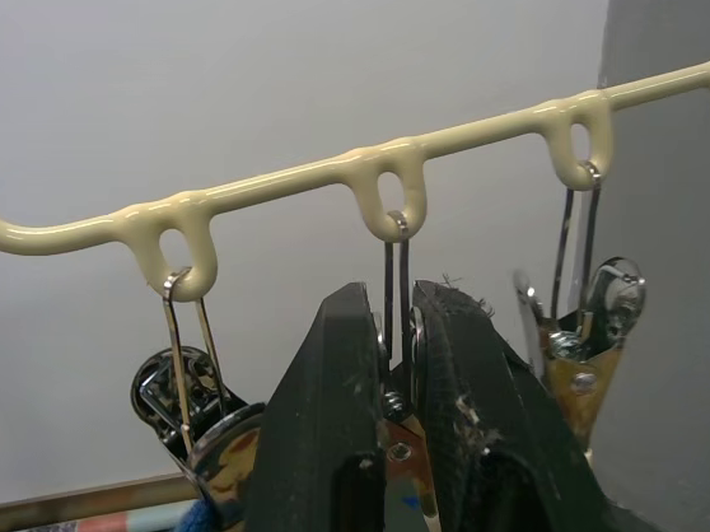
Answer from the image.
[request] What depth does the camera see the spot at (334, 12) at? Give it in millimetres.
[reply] 745
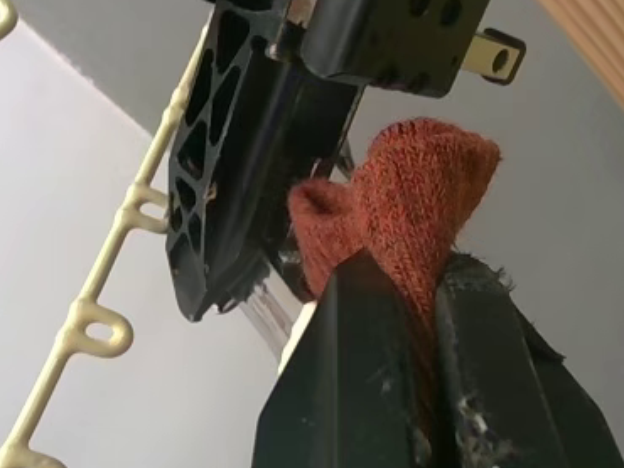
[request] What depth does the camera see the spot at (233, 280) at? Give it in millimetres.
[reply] 150
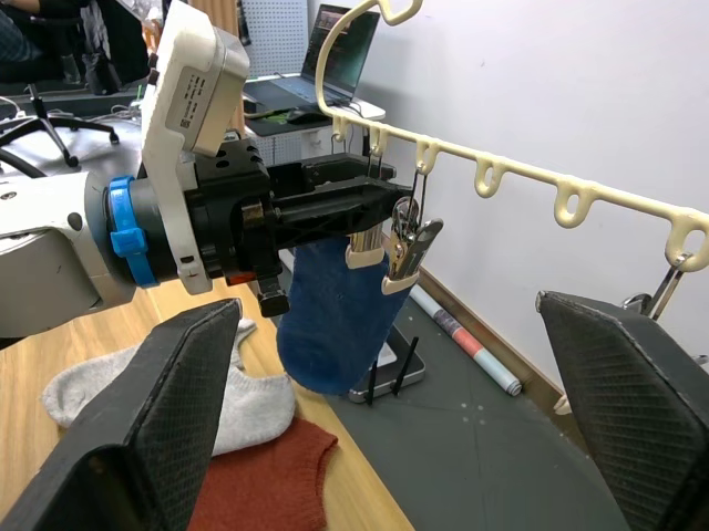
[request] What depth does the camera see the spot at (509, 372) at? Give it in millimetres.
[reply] 1161
